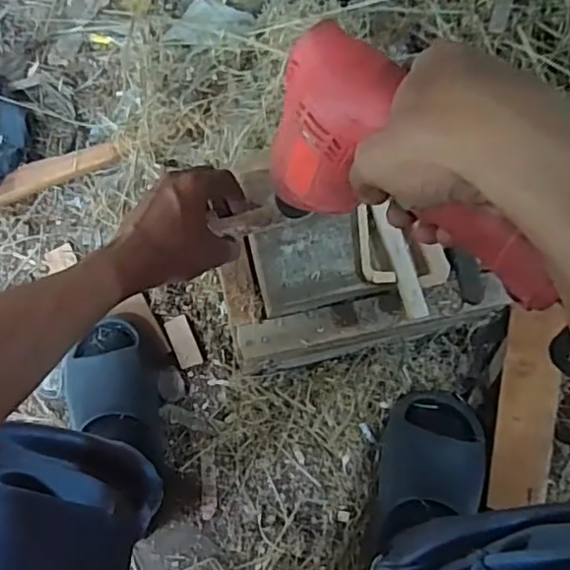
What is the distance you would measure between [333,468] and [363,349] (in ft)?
0.47

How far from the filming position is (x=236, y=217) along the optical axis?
1.673 feet

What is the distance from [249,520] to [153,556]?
0.410 feet

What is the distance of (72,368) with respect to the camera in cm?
69.2

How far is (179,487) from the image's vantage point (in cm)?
70.8

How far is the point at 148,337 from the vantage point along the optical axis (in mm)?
720

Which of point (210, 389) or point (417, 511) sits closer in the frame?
point (417, 511)

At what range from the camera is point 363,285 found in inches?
20.88

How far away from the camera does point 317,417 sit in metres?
0.72

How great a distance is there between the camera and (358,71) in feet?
1.01

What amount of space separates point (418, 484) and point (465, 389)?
0.14m

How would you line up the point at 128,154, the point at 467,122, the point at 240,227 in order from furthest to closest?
the point at 128,154 → the point at 240,227 → the point at 467,122

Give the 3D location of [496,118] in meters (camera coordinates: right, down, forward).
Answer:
(0.070, -0.055, 0.229)

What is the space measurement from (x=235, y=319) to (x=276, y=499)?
0.26 metres

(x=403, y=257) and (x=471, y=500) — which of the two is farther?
(x=471, y=500)

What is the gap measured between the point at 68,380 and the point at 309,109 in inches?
19.73

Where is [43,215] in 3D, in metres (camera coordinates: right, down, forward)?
(-0.304, -0.087, 0.734)

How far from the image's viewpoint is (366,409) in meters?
0.72

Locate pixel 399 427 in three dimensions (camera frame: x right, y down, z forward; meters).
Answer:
(0.124, 0.163, 0.697)

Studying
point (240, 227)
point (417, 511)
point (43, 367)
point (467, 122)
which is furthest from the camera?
point (417, 511)

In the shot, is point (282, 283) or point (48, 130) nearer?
point (282, 283)

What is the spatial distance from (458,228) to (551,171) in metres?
0.09

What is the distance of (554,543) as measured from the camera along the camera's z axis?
0.32m
